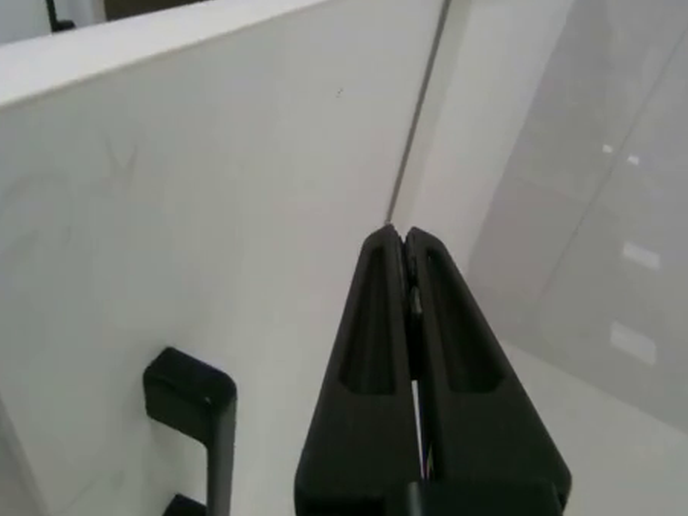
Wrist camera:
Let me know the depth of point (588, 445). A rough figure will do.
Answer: 95 centimeters
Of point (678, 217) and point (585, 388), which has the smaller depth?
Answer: Point (678, 217)
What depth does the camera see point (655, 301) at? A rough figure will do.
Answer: 97 centimeters
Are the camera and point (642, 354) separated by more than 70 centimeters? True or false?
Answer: True
